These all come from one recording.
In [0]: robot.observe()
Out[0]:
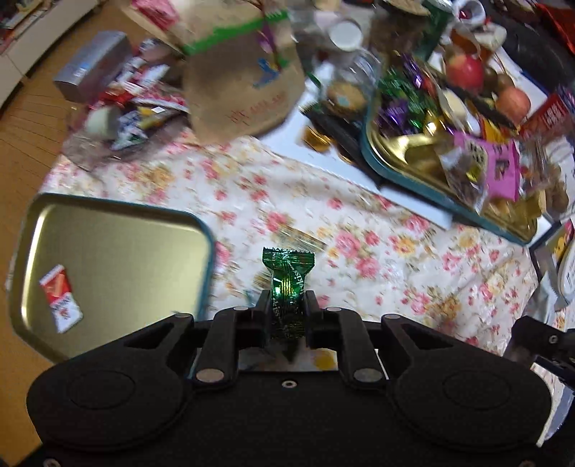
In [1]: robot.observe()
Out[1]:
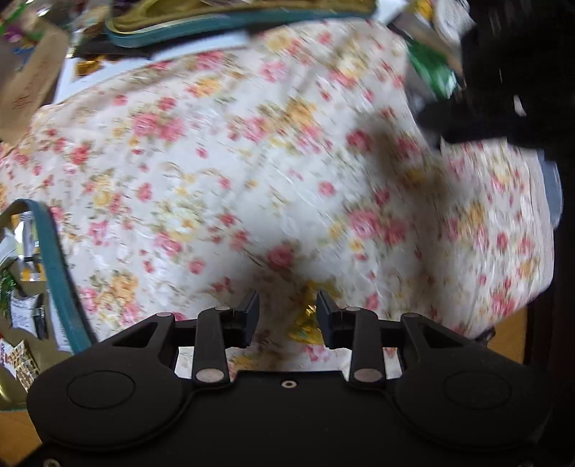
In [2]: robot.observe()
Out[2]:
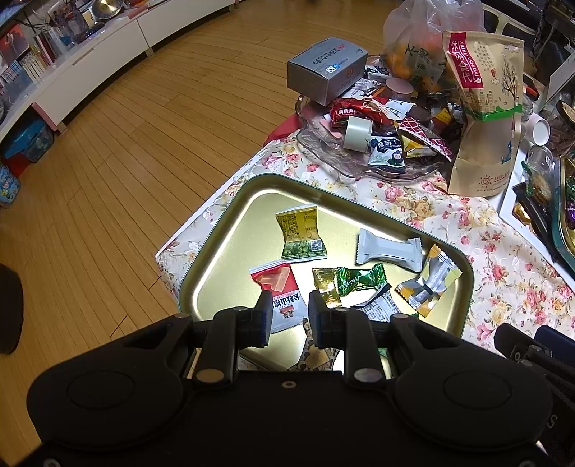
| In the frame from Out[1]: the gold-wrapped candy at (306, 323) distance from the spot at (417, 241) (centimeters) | 12 |
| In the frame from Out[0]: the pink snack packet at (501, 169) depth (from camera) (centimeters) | 23 |
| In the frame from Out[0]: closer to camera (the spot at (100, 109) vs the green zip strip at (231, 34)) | green zip strip at (231, 34) |
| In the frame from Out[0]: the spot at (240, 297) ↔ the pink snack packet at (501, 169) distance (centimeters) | 33 |
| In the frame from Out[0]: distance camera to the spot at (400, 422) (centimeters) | 4 |
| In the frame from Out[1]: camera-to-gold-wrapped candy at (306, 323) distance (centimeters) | 21 |
